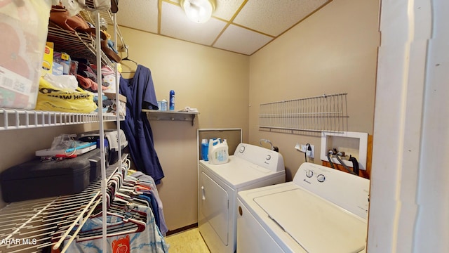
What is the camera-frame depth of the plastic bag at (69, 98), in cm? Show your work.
Edge pixels: (37, 96), (97, 107)
Actual span across the view ≈ 19.6 cm
Apparent span = √((97 − 37)² + (107 − 96)²) = 61 px
Focal length ≈ 150 px
Depth = focal length × actual span / apparent span = 150 × 19.6 / 61 = 48.2 cm
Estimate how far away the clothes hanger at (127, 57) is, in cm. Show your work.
Edge pixels: (124, 45), (136, 65)
Actual span across the view ≈ 26.6 cm
Apparent span = √((136 − 124)² + (65 − 45)²) = 23 px
Depth = focal length × actual span / apparent span = 150 × 26.6 / 23 = 173.5 cm
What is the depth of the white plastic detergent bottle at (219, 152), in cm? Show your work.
Edge pixels: (218, 138), (218, 164)
Actual span across the view ≈ 32.3 cm
Apparent span = 164 − 138 = 26 px
Depth = focal length × actual span / apparent span = 150 × 32.3 / 26 = 186.3 cm
